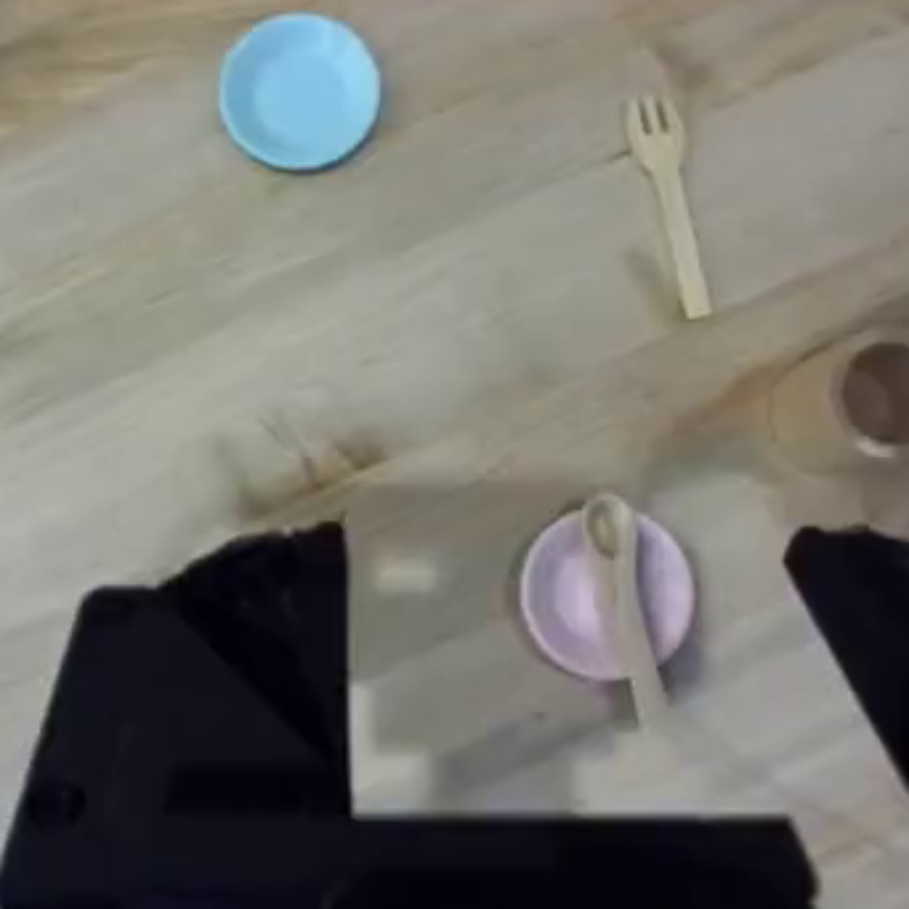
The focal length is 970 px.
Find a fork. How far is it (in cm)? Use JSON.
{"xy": [657, 136], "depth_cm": 47.6}
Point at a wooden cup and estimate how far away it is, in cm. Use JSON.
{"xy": [865, 405], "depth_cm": 44.1}
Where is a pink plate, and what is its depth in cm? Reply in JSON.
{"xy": [556, 586], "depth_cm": 45.2}
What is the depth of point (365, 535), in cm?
46.2
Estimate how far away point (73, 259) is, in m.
0.481
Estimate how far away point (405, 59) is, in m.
0.485
